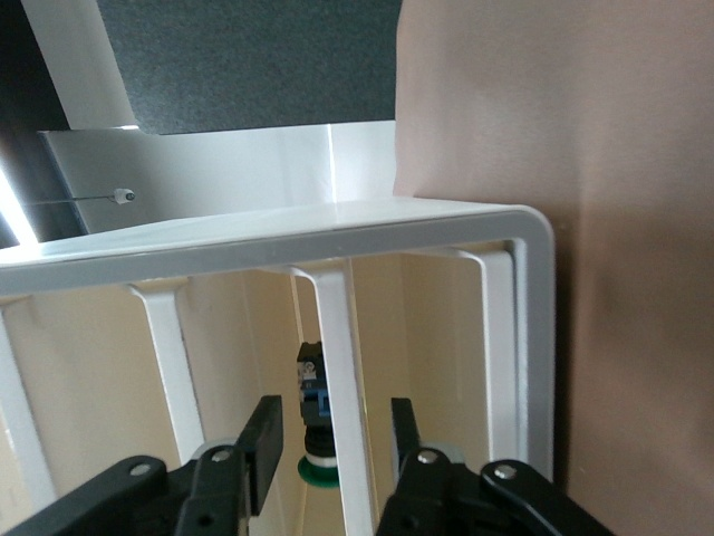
Question: So how far away from us is the green-capped button near x=316, y=414 in this picture in inches? Leave out the unit.
Answer: 9.4

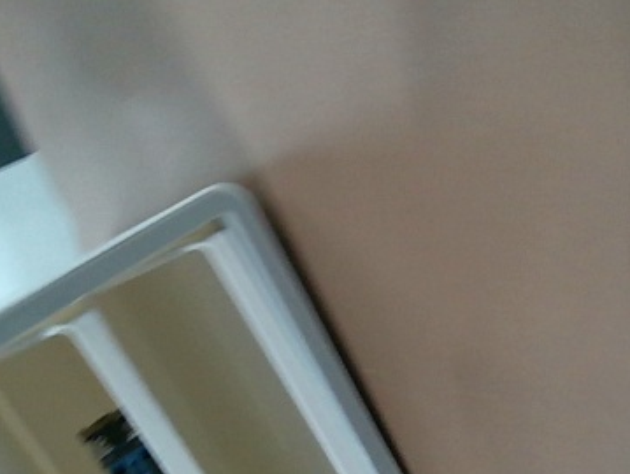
Question: So how far away from us is the point at x=592, y=141 in this picture in inches? Leave out the unit.
Answer: 6.1

